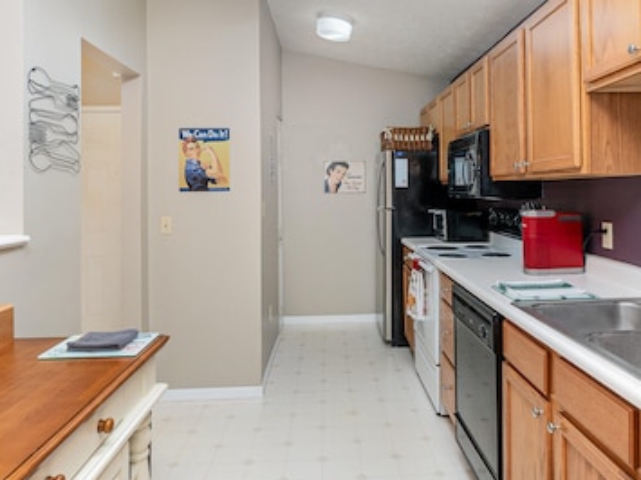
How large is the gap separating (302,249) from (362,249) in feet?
1.97

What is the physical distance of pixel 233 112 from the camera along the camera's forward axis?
356 centimetres

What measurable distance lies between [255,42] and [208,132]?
683 millimetres

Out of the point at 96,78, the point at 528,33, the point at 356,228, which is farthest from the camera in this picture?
the point at 356,228

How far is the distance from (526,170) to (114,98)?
125 inches

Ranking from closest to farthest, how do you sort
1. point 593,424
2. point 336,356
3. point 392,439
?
point 593,424
point 392,439
point 336,356

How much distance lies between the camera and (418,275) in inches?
140

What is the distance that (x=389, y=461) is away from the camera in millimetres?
2718

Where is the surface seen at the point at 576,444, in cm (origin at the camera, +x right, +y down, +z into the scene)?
(71, 56, 140)

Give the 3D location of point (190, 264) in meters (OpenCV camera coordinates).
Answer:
(-0.83, 0.14, 3.64)

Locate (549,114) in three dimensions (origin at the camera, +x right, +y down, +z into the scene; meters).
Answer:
(1.04, -0.57, 2.20)

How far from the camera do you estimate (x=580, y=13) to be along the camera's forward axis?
1.85 m

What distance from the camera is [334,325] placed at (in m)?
5.36

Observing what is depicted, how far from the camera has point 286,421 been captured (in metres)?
3.28

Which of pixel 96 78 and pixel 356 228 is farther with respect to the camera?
pixel 356 228

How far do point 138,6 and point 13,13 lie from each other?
4.64 ft

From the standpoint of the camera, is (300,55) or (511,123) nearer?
(511,123)

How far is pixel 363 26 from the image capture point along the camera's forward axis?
3.97 m

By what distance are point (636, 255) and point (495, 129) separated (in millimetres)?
1168

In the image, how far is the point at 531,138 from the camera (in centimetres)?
242

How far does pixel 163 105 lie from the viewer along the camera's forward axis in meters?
3.56

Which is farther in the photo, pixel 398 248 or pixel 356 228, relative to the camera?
pixel 356 228

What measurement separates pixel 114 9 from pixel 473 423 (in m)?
2.83
